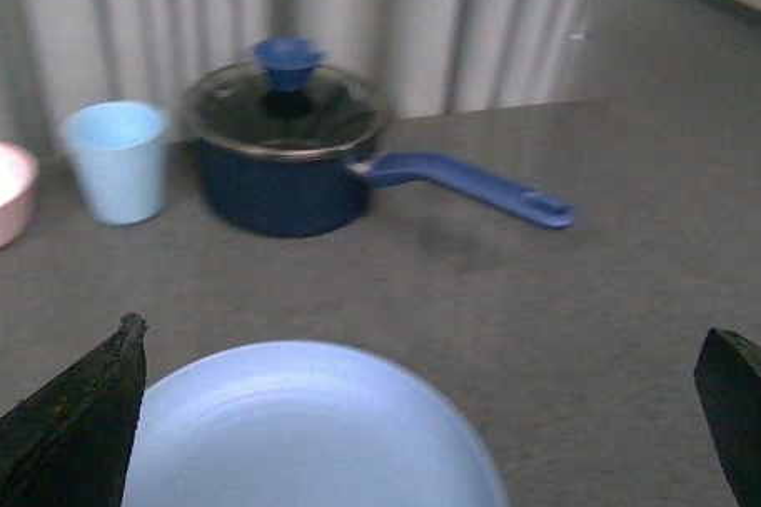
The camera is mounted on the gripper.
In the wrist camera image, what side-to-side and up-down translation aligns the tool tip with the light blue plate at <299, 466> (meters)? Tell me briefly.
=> It needs 0.044 m to the left and 0.254 m down.
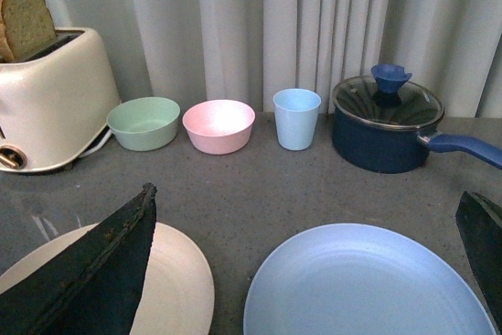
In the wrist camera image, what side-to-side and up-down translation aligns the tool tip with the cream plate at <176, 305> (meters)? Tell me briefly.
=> It needs 0.102 m to the left and 0.260 m down.
